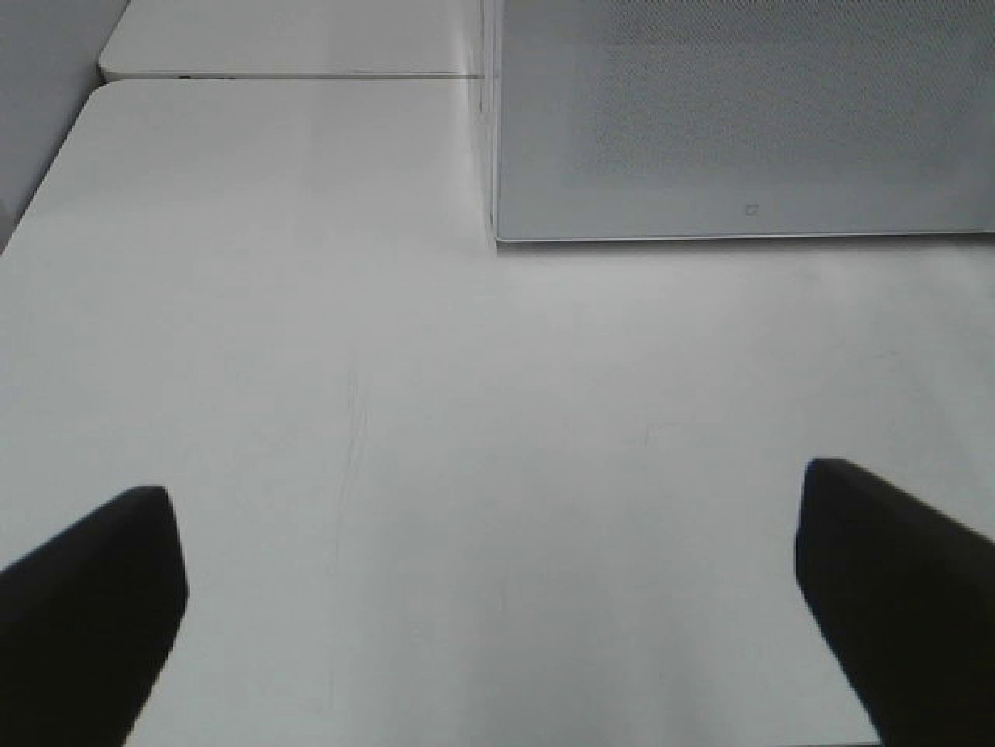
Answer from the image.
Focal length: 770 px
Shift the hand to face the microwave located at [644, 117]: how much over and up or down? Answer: Right 3.7 inches, up 1.3 inches.
